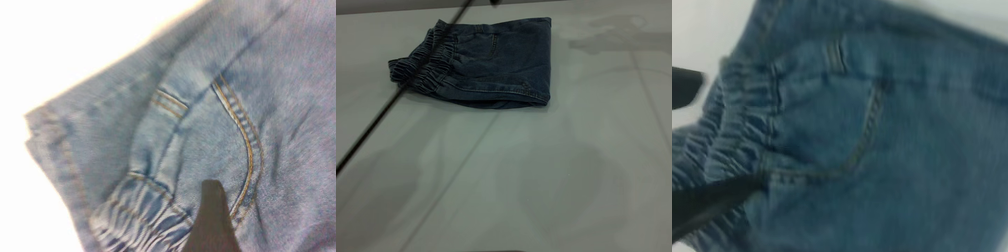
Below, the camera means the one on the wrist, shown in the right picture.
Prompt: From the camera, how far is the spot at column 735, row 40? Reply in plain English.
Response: Roughly 0.436 metres.

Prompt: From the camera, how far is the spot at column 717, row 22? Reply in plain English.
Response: Roughly 0.454 metres.

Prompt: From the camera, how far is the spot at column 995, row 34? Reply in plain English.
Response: Roughly 0.298 metres.

